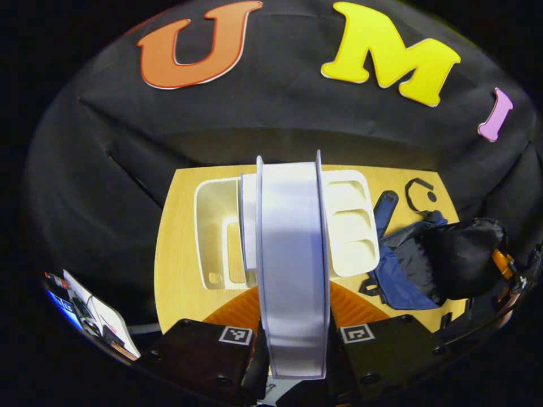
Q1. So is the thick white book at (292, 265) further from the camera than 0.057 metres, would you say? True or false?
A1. True

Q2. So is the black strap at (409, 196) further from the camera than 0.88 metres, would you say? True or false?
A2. False

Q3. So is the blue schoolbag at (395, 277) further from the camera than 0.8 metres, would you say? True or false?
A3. False

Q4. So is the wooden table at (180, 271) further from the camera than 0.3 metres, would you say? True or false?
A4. True

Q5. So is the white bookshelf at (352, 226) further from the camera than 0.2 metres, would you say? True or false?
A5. True

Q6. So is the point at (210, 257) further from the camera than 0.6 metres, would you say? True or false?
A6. False

